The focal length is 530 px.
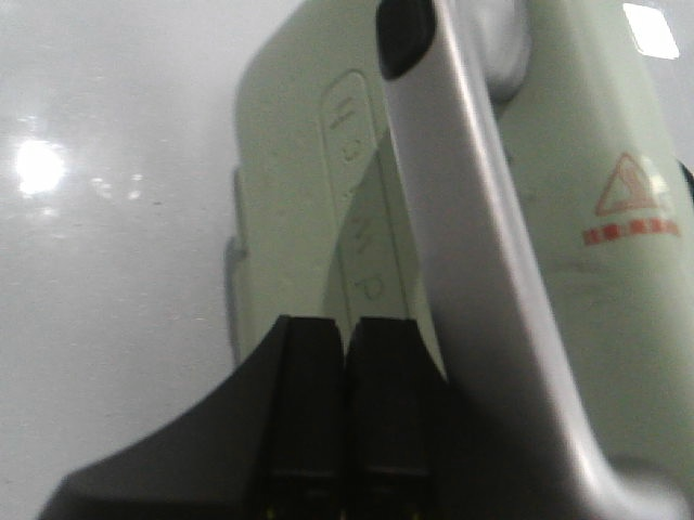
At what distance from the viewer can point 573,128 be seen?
124 mm

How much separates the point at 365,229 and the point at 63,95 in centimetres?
24.0

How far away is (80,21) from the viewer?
0.338 meters

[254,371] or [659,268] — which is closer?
[254,371]

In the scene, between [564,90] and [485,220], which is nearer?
[485,220]

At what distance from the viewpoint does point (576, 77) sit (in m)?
0.124

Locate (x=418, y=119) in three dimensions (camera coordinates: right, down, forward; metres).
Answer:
(0.014, -0.023, 0.105)

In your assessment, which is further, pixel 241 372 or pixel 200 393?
pixel 200 393

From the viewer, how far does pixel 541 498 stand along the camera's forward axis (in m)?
0.069

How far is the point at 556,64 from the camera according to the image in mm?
128

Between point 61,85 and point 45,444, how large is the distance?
20.1 centimetres

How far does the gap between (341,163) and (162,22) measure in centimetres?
24.6

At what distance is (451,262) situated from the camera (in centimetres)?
9.9

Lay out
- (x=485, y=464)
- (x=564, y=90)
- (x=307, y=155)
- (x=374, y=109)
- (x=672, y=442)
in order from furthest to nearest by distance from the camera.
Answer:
1. (x=307, y=155)
2. (x=374, y=109)
3. (x=564, y=90)
4. (x=672, y=442)
5. (x=485, y=464)

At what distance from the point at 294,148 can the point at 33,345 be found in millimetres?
174

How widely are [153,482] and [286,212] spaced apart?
0.155m

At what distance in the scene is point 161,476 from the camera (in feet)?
0.210

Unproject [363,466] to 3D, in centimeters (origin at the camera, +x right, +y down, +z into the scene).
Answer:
(0.2, 3.1, 7.2)

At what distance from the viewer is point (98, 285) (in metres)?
0.292

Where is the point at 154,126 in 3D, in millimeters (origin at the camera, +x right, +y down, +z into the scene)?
(-120, -70, 335)

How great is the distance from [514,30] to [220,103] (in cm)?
26.7

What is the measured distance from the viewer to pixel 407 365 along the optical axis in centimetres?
9.8

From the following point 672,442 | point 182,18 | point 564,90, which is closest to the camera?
point 672,442
